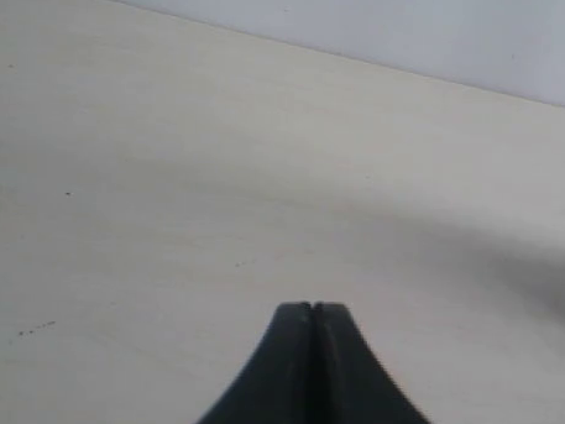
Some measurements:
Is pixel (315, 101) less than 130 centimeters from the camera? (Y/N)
Y.
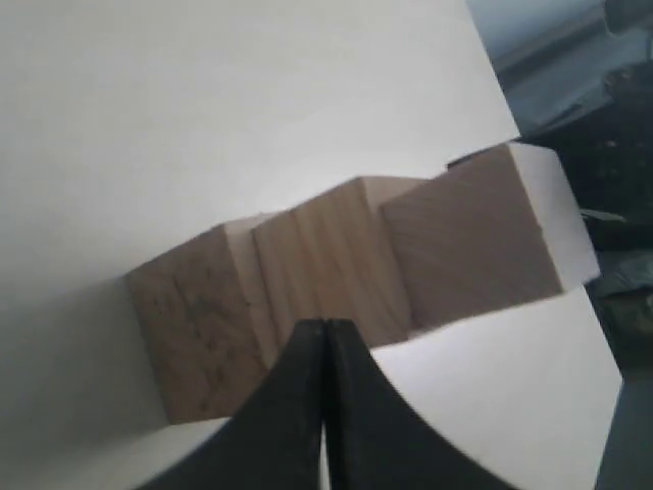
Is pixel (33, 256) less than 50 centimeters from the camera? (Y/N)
Y.
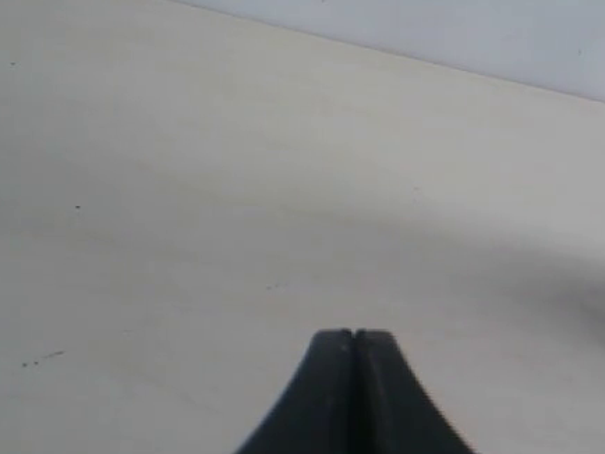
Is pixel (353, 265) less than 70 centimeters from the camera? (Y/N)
Y.
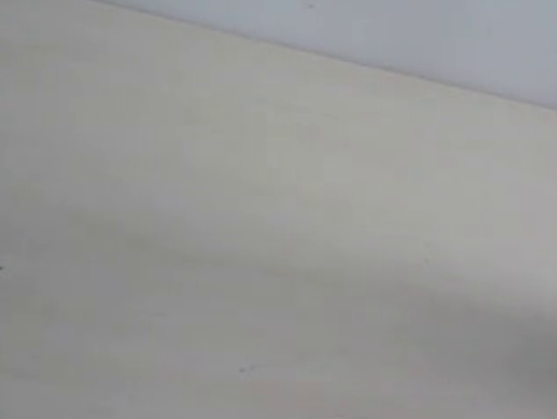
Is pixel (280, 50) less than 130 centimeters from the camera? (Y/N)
Y.
